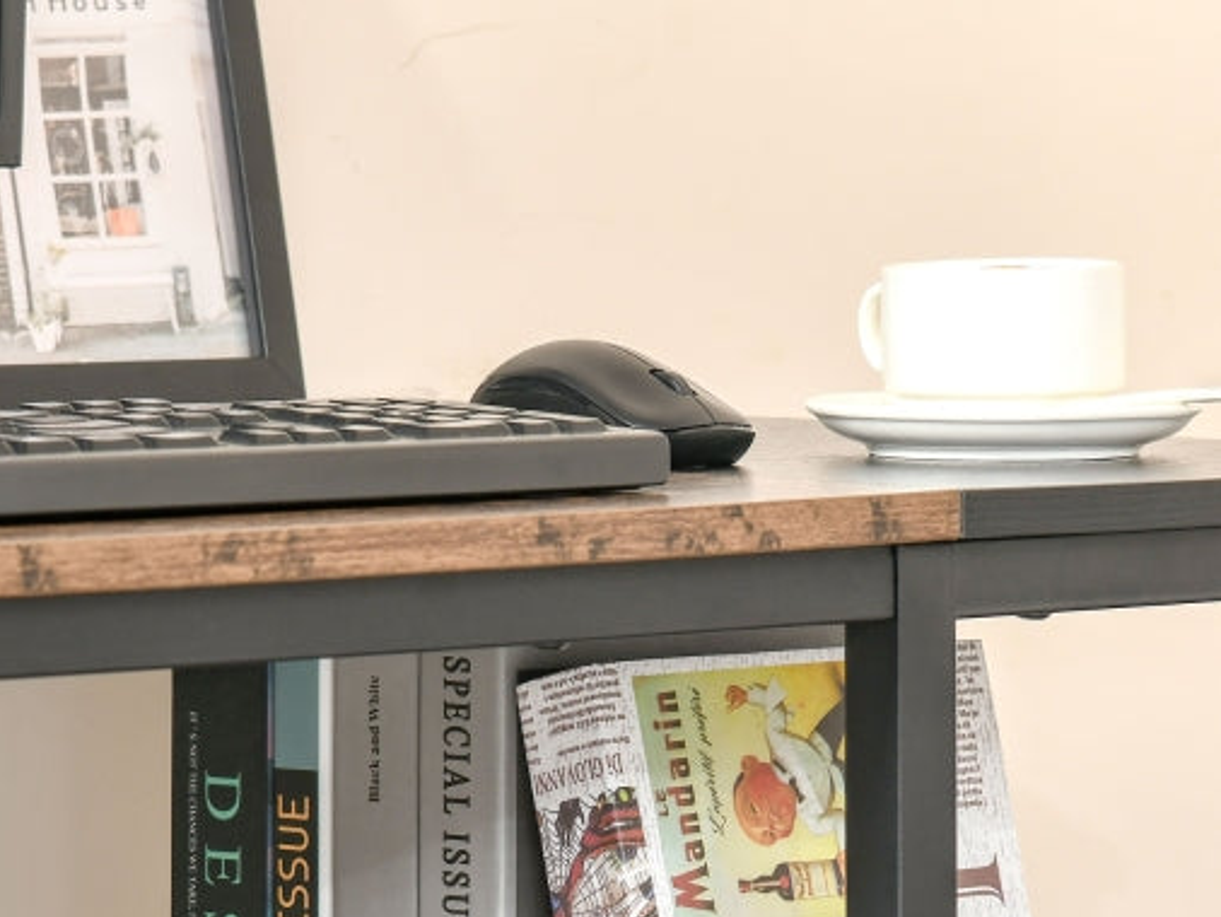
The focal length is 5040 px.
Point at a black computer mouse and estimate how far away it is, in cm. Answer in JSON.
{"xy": [621, 396], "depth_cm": 178.7}
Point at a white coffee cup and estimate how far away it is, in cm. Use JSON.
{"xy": [997, 326], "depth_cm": 180.6}
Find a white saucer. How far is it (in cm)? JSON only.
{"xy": [1012, 423], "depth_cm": 177.9}
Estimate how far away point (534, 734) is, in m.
1.873
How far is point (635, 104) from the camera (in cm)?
227.0
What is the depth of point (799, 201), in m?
2.308
